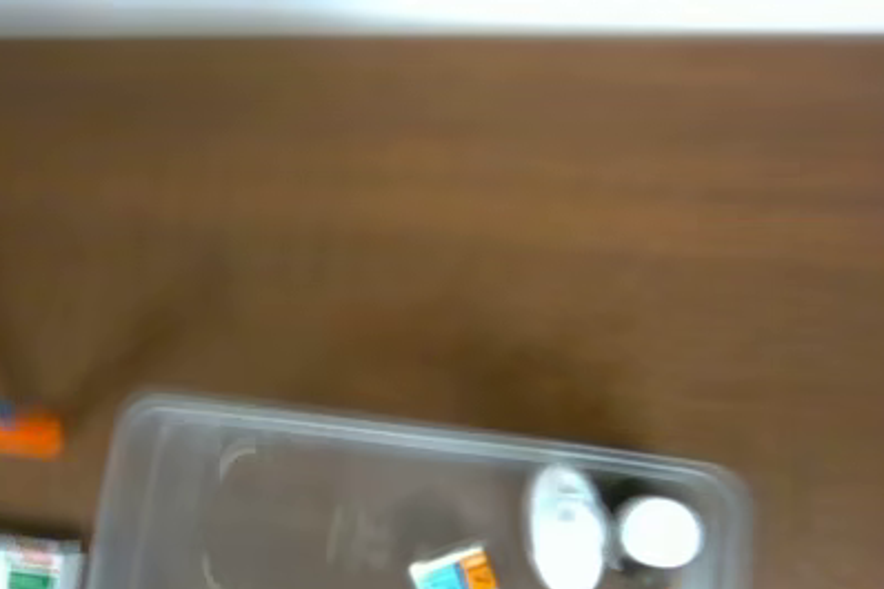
If a camera's view just spans the white cap at (660, 530), would the container at (276, 507) at that same distance fit inside it too?
1: yes 2: no
=> 2
If a lidar swept both from the same distance, which of the container at (276, 507) or the white cap at (660, 530) would it hit with more beams?
1: the white cap 2: the container
=> 2
